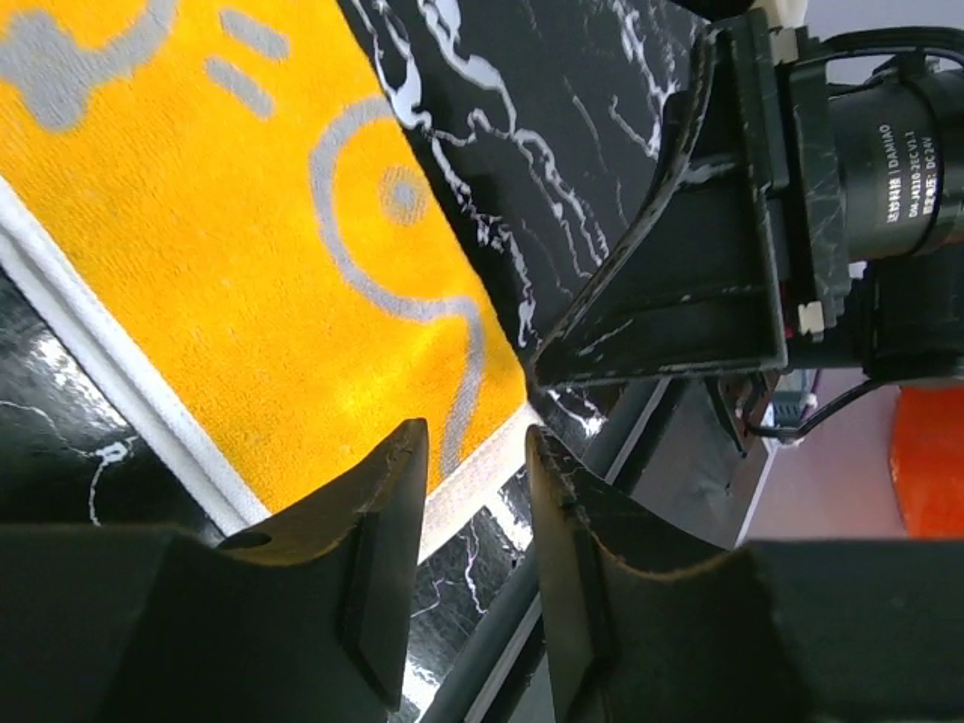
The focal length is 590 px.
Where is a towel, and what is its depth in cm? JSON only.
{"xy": [226, 229], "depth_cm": 16.6}
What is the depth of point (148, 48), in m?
0.155
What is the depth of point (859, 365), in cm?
38.4
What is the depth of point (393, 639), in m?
0.090
